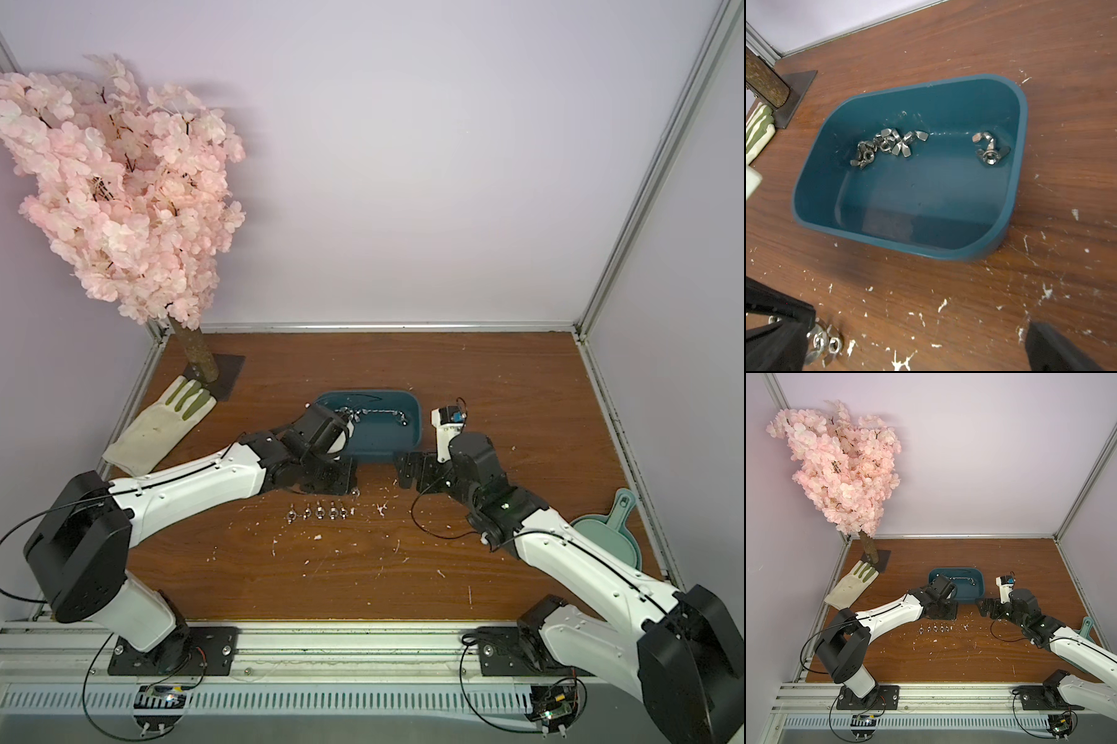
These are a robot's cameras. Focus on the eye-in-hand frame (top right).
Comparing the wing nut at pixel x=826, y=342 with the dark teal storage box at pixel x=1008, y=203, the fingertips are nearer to the dark teal storage box.
